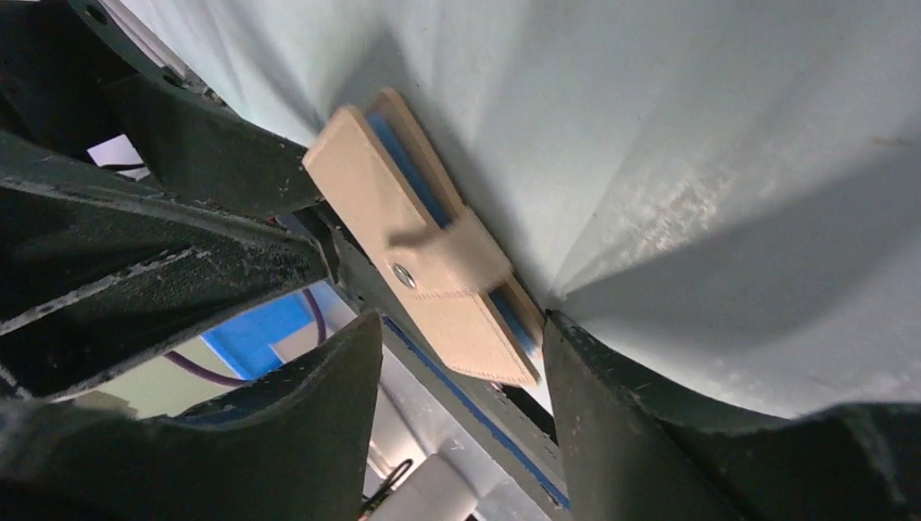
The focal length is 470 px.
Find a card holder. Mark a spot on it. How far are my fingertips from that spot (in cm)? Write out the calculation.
Where the fingertips would meet: pixel (462, 316), depth ≈ 14.9 cm
Card holder: pixel (373, 163), depth ≈ 13.7 cm
Ahead = object depth − fingertip depth = 13.7 − 14.9 = -1.2 cm
Right of the fingertips ≈ -2.6 cm
Down from the fingertips ≈ -4.6 cm
Total distance = √(ahead² + right² + down²) = √((-1.2)² + (-2.6)² + (-4.6)²) = 5.4 cm
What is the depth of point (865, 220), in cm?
6.5
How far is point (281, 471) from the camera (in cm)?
6.3
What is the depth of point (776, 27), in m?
0.059
